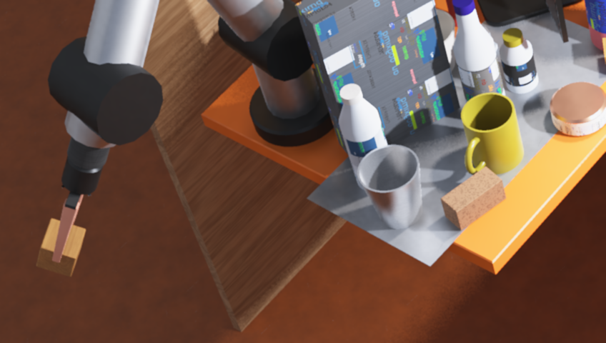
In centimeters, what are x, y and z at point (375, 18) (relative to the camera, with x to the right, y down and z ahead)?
(10.4, -21.9, 282.6)

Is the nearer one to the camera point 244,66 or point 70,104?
point 70,104

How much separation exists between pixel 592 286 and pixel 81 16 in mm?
1418

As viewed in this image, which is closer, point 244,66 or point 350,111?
point 350,111

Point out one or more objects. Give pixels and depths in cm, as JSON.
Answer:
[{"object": "can", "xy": [579, 108], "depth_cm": 292.1}, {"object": "bottle", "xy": [474, 53], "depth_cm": 288.7}]

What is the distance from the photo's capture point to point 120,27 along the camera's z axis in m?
2.66

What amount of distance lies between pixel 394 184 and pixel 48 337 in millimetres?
1119

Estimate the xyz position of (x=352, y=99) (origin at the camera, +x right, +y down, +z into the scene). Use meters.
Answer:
(0.071, -0.103, 2.826)

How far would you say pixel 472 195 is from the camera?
2.85 m

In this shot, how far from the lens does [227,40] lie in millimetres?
2968

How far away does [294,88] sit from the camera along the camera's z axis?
3000 mm

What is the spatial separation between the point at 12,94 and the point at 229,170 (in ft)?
3.14

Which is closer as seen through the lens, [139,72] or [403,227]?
[139,72]

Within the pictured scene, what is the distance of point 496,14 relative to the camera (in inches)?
123.16

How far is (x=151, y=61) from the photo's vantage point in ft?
10.53

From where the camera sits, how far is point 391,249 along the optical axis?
3744mm

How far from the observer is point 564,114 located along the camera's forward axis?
2.92 meters

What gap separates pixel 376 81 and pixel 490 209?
25.1 centimetres
